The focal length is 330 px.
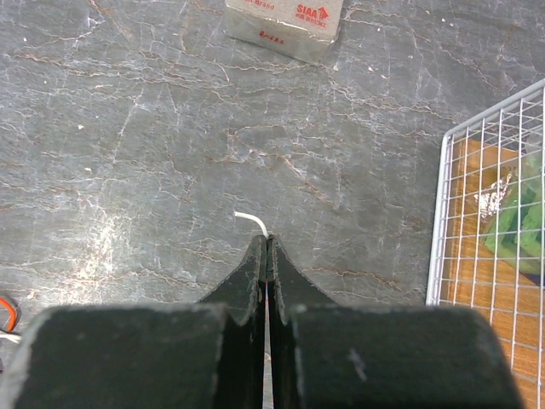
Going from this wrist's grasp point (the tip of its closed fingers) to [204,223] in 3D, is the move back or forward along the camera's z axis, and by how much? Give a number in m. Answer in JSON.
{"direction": "forward", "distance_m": 0.046}

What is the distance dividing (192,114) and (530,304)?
23.0 centimetres

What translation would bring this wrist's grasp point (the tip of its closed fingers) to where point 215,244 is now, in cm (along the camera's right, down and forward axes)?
(-3.0, 0.5, 4.5)

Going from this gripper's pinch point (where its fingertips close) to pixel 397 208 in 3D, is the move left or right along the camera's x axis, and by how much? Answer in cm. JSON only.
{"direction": "right", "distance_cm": 8.5}

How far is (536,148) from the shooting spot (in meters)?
0.174

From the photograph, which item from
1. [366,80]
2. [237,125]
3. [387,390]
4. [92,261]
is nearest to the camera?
[387,390]

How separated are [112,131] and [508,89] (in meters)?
0.281

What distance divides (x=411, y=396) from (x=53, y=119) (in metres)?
0.222

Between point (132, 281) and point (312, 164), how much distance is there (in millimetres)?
127

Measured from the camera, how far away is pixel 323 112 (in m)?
0.219

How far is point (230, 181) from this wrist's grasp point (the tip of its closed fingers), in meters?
0.065

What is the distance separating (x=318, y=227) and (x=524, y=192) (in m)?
0.110

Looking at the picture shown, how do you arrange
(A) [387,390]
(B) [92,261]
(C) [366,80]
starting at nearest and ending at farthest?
(A) [387,390]
(B) [92,261]
(C) [366,80]

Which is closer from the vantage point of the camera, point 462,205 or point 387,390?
point 387,390

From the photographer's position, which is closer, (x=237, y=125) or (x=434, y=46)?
(x=237, y=125)

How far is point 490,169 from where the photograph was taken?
0.195 metres

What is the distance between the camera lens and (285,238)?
201 millimetres

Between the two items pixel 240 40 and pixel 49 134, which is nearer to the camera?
pixel 49 134

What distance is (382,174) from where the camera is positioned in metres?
0.219

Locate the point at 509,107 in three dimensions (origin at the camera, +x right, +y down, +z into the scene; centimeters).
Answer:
(13.2, -5.4, 18.2)

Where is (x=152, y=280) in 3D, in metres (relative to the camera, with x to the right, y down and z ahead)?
(-0.066, 0.042, 0.185)

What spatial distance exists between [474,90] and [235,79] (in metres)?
0.176

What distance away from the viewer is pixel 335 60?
227 mm

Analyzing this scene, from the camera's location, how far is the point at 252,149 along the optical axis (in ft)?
0.679

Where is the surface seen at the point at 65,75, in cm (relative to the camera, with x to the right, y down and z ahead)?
(-12.1, -7.7, 19.5)

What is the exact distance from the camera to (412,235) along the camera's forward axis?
0.216m

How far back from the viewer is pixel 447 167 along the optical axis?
0.734 ft
